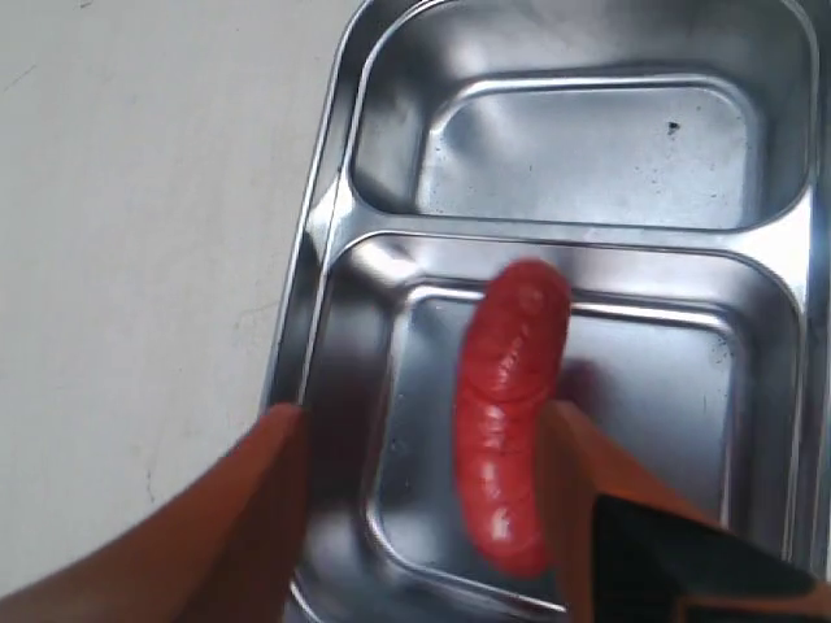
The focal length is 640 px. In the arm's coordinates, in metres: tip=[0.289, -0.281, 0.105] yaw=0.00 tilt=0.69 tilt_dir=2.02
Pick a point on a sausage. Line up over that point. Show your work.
Sausage: pixel (509, 412)
Going straight down, the gripper lands at: (491, 451)
Gap right in the image ≈ 0.006 m
Gap up in the image ≈ 0.010 m
Image right, in the arm's axes = (cos(yaw), sin(yaw)) = (cos(0.00), sin(0.00)) = (1.000, 0.000)
Image up, in the arm's axes = (-sin(yaw), cos(yaw)) = (0.000, 1.000)
Move = gap right × image right + gap up × image up = 0.006 × (1.000, 0.000) + 0.010 × (0.000, 1.000) = (0.006, 0.010) m
Target = tip + move = (0.289, -0.281) + (0.006, 0.010) = (0.295, -0.271) m
Distance to move = √(0.006² + 0.010²) = 0.012 m
Lined up to begin with (within 0.02 m)? 0.012 < 0.02, so yes
